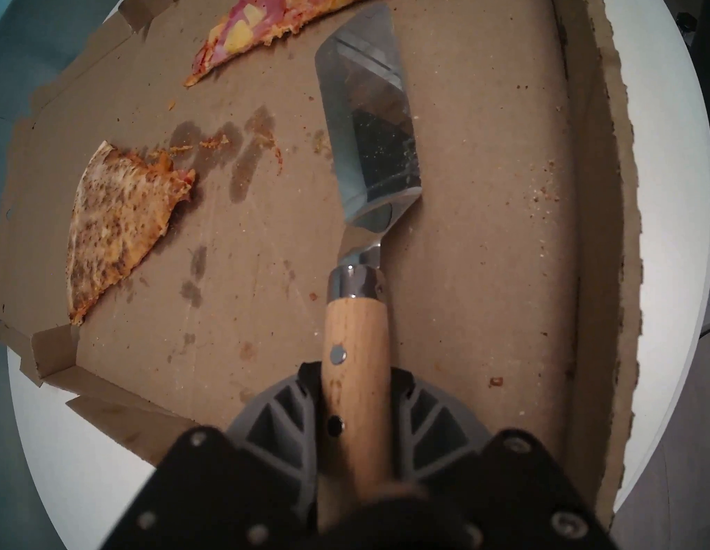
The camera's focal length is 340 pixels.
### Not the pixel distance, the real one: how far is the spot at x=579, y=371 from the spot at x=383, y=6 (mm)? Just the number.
189

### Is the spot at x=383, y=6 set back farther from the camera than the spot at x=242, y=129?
No

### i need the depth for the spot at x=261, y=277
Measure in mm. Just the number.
191

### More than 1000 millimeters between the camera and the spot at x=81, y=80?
No

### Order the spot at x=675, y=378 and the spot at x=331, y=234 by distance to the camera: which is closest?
spot at x=675, y=378

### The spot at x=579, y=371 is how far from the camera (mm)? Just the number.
106

